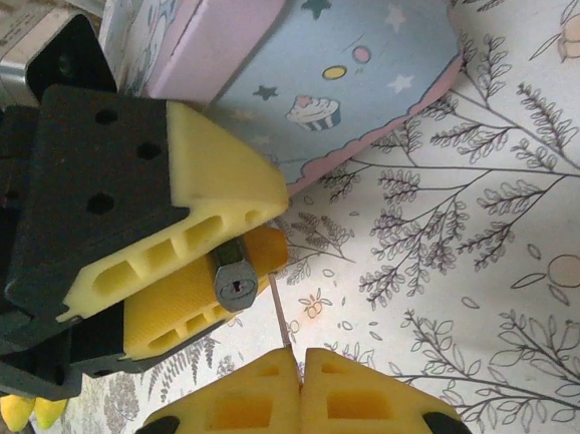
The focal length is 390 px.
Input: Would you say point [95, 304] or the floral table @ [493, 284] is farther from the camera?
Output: The floral table @ [493, 284] lies farther out.
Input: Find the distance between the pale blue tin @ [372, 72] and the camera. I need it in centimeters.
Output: Looks like 10.9 cm.
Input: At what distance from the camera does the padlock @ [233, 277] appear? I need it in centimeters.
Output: 11.4 cm from the camera.
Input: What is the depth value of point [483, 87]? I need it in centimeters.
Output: It's 12.9 cm away.
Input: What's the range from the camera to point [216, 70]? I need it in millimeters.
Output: Close to 102 mm.
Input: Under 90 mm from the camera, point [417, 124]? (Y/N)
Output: N.
